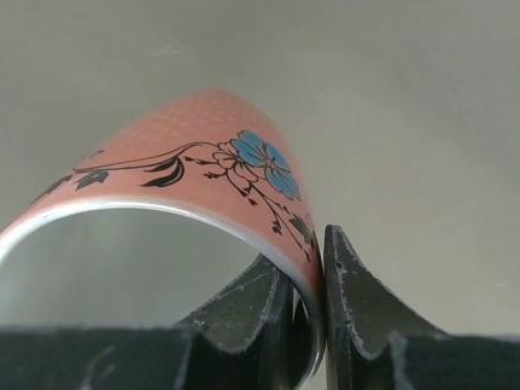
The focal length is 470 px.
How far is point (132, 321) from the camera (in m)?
0.148
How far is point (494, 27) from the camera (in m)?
0.275
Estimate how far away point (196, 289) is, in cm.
15.9
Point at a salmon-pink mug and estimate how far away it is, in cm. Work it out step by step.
Location: (191, 202)
Endpoints: (41, 194), (319, 257)
Apparent span = √((319 − 41)² + (257 − 194)²) = 285 px
Actual span ≈ 6.5 cm
Depth = focal length × actual span / apparent span = 470 × 6.5 / 285 = 10.7 cm
